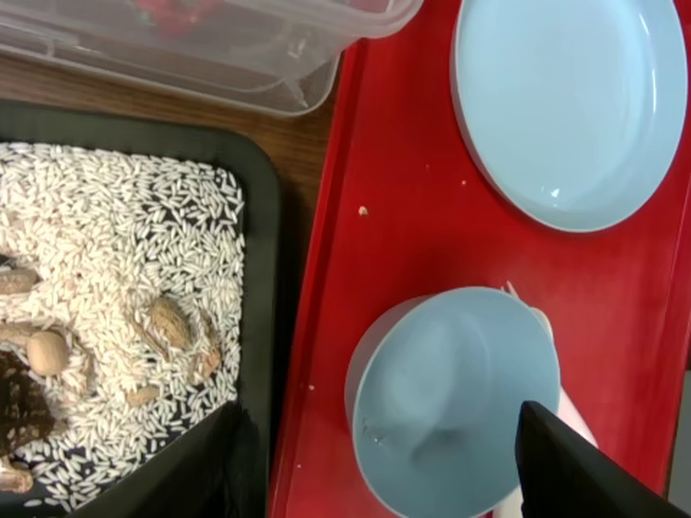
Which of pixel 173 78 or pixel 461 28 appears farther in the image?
pixel 461 28

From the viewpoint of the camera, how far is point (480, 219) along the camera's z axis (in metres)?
0.272

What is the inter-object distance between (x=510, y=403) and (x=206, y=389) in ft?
0.541

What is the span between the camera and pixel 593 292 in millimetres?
306

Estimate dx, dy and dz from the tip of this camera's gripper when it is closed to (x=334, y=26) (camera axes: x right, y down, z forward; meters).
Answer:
(-0.010, -0.102, 0.041)

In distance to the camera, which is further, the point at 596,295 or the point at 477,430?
the point at 596,295

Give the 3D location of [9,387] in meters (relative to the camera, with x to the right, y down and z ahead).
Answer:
(-0.124, 0.048, 0.183)

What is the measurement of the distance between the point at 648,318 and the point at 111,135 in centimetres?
35.7

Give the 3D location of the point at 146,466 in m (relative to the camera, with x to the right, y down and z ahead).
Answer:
(-0.028, 0.030, 0.069)

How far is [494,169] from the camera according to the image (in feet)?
0.868

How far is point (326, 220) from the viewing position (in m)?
0.235

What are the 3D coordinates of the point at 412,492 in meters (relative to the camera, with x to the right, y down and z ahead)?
(0.035, 0.121, 0.237)

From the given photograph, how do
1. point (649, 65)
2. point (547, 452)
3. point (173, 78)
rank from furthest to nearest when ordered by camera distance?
point (649, 65), point (173, 78), point (547, 452)

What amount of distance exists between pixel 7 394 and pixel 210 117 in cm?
13.7

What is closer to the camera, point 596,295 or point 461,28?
point 461,28

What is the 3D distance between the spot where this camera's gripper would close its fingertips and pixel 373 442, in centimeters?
17.1

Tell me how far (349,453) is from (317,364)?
55mm

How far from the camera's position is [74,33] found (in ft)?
0.647

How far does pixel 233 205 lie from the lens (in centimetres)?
22.6

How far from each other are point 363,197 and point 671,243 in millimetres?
250

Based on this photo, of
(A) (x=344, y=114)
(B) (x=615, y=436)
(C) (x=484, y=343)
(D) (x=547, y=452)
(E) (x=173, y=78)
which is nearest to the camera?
(D) (x=547, y=452)

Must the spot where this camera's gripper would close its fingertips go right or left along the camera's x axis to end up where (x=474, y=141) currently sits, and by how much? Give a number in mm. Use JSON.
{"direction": "right", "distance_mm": 64}

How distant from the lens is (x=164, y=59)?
0.208m

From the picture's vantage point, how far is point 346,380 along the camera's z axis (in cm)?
25.2

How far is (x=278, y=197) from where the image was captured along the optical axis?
0.213 meters

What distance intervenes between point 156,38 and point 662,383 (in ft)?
1.286

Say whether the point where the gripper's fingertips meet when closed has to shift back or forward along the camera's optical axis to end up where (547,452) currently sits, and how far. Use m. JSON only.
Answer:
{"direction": "back", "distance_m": 0.022}
